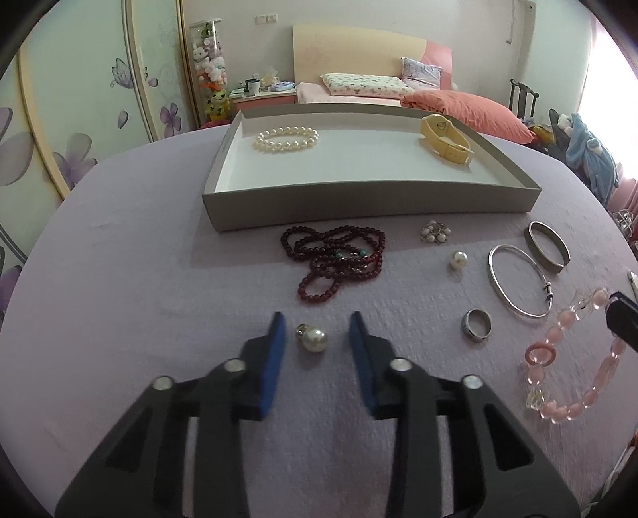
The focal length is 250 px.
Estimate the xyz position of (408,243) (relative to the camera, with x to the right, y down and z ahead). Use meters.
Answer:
(0.065, -0.012, 0.168)

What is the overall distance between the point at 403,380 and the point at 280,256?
0.369 feet

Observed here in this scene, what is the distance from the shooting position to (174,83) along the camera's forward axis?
1.198m

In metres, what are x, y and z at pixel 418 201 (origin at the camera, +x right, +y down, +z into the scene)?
(0.077, -0.045, 0.173)

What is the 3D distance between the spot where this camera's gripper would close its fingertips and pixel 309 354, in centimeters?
1.8

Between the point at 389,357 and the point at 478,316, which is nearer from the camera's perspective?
the point at 389,357

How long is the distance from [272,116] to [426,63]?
2.266 meters

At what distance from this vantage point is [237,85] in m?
1.595

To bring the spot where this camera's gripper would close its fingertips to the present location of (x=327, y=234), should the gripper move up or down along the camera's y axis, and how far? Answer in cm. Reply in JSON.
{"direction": "up", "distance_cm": 5.2}

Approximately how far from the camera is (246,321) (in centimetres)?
13.0

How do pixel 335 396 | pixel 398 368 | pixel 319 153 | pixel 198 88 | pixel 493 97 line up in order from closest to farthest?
pixel 398 368 < pixel 335 396 < pixel 319 153 < pixel 198 88 < pixel 493 97

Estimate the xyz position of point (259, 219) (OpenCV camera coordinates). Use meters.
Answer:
(-0.041, -0.029, 0.169)

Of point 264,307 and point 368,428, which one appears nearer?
point 368,428

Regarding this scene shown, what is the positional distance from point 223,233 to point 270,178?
0.075 m

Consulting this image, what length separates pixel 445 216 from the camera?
0.614ft

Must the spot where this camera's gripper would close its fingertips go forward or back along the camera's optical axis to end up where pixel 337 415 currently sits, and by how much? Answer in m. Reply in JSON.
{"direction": "back", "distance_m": 0.031}

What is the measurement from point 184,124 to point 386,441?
208.8 centimetres

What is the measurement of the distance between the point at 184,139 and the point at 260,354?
1.190 ft

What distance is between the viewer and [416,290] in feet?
0.470

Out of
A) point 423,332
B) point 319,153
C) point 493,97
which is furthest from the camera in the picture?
point 493,97

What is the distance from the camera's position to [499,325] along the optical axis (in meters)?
0.125

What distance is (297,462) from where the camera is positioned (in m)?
0.084

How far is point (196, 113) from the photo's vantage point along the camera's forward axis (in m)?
1.638

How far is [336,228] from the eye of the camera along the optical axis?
0.559ft

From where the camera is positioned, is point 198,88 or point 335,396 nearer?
point 335,396

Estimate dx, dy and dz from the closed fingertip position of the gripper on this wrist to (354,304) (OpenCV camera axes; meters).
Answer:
(0.021, -0.010, 0.008)

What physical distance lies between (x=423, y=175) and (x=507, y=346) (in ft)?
0.602
